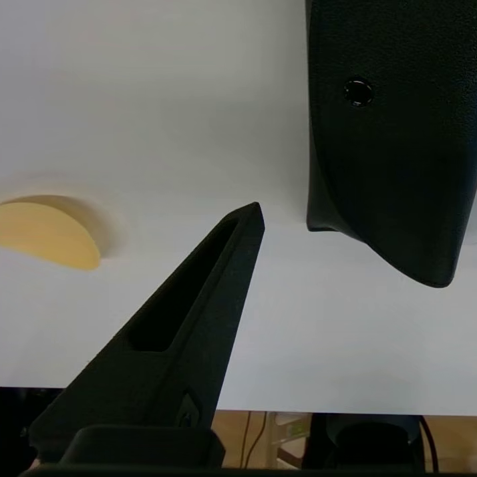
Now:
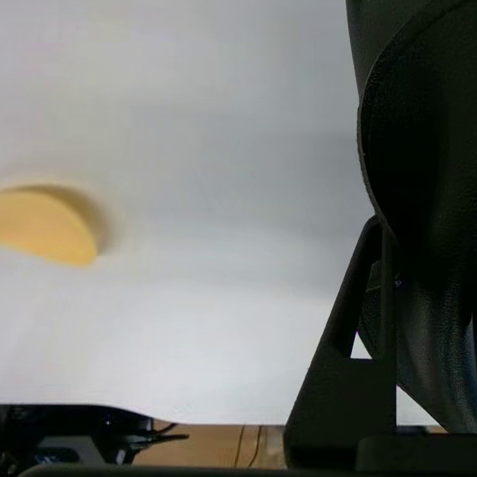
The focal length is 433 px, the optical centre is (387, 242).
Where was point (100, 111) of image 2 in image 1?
[91, 126]
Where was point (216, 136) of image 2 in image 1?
[205, 148]
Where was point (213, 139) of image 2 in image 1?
[202, 151]
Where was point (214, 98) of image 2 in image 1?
[200, 113]
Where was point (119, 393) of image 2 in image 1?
hidden
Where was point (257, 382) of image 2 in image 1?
[255, 372]
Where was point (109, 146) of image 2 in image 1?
[103, 159]
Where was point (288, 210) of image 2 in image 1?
[277, 217]
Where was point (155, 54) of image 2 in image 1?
[141, 72]
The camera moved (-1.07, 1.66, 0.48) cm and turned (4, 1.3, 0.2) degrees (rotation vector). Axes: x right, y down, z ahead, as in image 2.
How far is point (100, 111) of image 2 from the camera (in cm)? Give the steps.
In image 1: (91, 126)
Lens distortion: small
With the camera's turn undone = (91, 126) rotated by (-4, -1.3, -0.2) degrees = (81, 157)
Parallax in y = 157 - 111 = 46 px
Pixels from centre = 157 - 242 = -85 px
Depth = (focal length · move down - pixels from centre · move ahead) / parallax = (433 · 1.66 - (-85) · 0.48) / 46 = (718.78 - (-40.8)) / 46 = 759.58 / 46 = 16.5 cm
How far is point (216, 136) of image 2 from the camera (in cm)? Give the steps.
In image 1: (205, 148)
Lens distortion: small
With the camera's turn undone = (205, 148) rotated by (-4, -1.3, -0.2) degrees = (195, 179)
Parallax in y = 179 - 136 = 43 px
Pixels from centre = 179 - 242 = -63 px
Depth = (focal length · move down - pixels from centre · move ahead) / parallax = (433 · 1.66 - (-63) · 0.48) / 43 = (718.78 - (-30.24)) / 43 = 749.02 / 43 = 17.4 cm
